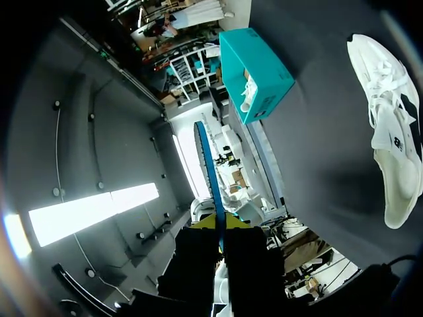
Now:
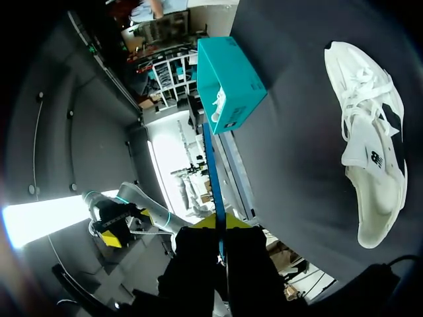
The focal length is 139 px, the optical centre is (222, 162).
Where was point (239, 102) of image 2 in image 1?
[269, 92]
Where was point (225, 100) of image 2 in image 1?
[257, 89]
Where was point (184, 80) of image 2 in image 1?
[203, 73]
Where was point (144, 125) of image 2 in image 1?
[168, 120]
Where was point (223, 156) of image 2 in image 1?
[251, 146]
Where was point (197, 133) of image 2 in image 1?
[223, 124]
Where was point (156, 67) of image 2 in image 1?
[173, 63]
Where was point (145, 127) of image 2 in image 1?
[168, 122]
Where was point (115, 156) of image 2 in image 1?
[141, 152]
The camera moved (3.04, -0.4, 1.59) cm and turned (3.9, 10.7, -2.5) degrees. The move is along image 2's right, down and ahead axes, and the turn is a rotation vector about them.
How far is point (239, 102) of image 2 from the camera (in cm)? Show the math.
Match in image 1: (269, 92)
Lens distortion: too large to triangulate
Depth by eye ≈ 39.6 cm
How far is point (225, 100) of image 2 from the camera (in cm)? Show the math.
Match in image 1: (257, 89)
Lens distortion: too large to triangulate
Depth by eye ≈ 35.4 cm
